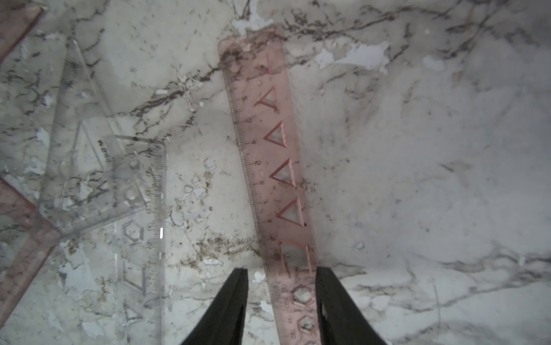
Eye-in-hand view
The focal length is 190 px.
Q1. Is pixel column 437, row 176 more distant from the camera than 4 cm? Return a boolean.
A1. true

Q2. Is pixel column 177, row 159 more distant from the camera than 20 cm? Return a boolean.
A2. false

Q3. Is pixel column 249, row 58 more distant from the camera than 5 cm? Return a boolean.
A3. true

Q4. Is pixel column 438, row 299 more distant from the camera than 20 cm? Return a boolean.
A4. false

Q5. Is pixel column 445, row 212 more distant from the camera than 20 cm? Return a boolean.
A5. false

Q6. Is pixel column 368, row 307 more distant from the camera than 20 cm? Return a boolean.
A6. false

